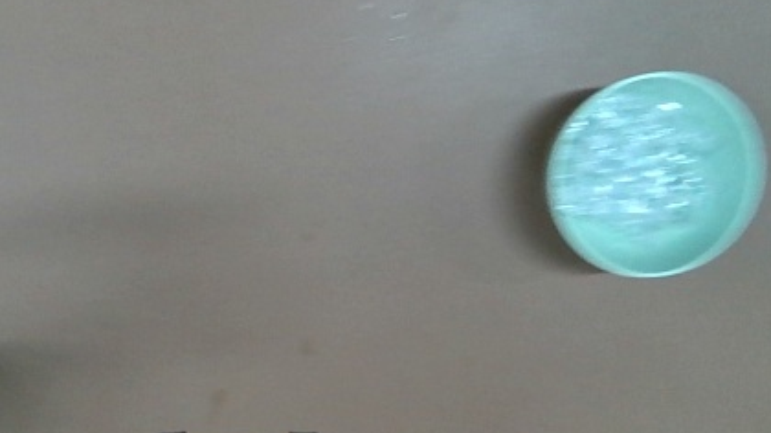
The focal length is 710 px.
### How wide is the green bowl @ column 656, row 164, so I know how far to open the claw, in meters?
0.137 m.

